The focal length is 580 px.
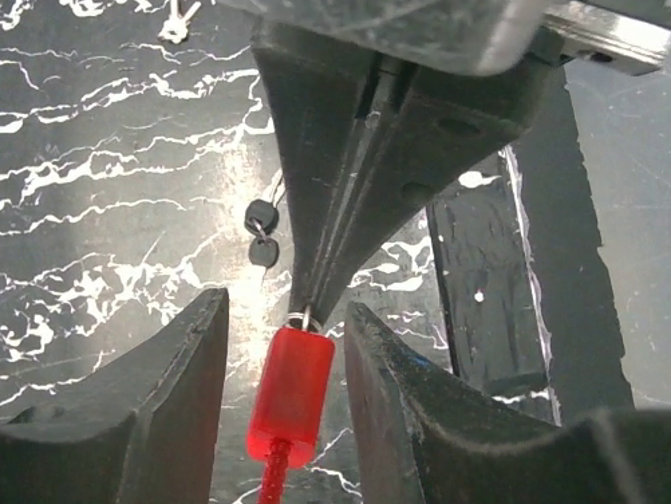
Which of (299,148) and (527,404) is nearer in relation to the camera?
(299,148)

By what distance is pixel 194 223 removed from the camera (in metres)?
0.459

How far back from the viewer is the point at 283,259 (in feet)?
1.485

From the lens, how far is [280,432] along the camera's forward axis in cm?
15.0

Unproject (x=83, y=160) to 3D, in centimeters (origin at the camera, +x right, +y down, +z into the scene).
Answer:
(-21.2, -7.7, 47.2)

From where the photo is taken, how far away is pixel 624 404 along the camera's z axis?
0.426 m

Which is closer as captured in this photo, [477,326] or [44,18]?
[477,326]

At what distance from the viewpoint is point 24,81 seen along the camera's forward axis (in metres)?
0.485

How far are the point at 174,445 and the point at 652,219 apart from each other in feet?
1.466

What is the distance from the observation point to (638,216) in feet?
1.460

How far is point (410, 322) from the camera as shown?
0.441m

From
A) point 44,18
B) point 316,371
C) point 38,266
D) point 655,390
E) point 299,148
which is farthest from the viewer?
point 44,18

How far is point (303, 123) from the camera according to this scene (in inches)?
4.93

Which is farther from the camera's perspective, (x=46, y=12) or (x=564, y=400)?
(x=46, y=12)

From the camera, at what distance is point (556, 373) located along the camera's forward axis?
1.411 feet

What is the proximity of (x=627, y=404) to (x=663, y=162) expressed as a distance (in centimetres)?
18.1

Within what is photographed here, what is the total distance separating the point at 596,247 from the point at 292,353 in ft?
1.157

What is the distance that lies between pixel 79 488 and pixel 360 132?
3.65 inches

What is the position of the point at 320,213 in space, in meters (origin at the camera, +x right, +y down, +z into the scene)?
(-0.004, -0.010, 0.150)

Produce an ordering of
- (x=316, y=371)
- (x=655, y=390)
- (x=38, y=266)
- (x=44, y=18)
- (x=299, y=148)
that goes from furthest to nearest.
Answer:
(x=44, y=18) > (x=38, y=266) > (x=655, y=390) > (x=316, y=371) > (x=299, y=148)

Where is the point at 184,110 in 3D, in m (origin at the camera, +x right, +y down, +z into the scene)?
(-0.127, -0.118, 0.474)

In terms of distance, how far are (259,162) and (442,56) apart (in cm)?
39.0

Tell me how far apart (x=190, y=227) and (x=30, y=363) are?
17.0 centimetres
